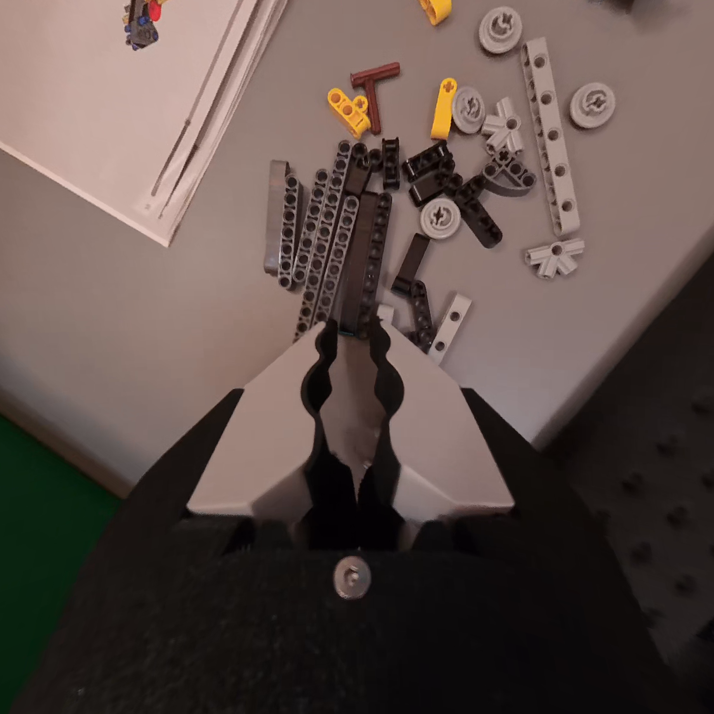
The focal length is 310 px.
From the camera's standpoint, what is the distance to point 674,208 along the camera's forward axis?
0.480 ft

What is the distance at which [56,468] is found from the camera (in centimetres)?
17.4

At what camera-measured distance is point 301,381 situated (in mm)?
99

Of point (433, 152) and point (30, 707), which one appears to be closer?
point (30, 707)

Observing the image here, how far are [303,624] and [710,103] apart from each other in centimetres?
24.7

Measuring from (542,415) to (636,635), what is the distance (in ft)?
0.41

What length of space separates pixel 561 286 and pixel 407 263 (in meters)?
0.08

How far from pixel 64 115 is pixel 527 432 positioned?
11.60 inches

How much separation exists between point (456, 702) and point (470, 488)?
35 mm

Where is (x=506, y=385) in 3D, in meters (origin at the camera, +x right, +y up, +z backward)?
(0.076, -0.015, -0.159)

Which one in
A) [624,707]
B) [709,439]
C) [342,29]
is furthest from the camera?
[342,29]

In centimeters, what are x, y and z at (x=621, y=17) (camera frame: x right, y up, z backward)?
(12.0, 15.4, -14.3)

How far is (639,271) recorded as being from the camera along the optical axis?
15.0 cm

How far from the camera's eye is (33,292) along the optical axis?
0.585 ft

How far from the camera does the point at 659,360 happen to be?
13.7 centimetres

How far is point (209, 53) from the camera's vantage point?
15.6cm

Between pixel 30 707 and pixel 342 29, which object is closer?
pixel 30 707

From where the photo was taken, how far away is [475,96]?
146 millimetres

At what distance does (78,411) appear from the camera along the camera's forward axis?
18.1 centimetres

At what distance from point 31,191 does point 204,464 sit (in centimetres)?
21.2

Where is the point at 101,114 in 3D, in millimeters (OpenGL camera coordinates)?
(-134, 127, -166)

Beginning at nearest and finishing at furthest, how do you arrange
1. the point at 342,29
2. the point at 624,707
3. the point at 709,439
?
the point at 624,707 → the point at 709,439 → the point at 342,29

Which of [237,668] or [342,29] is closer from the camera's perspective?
[237,668]
